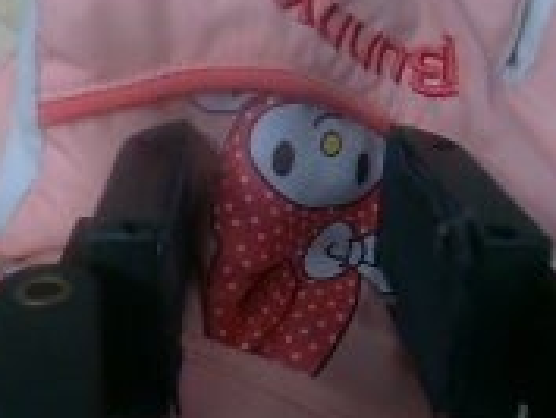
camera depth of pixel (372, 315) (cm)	9.8
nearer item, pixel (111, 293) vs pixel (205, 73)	pixel (111, 293)
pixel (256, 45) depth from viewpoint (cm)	9.7
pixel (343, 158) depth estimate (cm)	9.9
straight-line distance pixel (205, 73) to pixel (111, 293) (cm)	3.7
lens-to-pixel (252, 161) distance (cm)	9.6
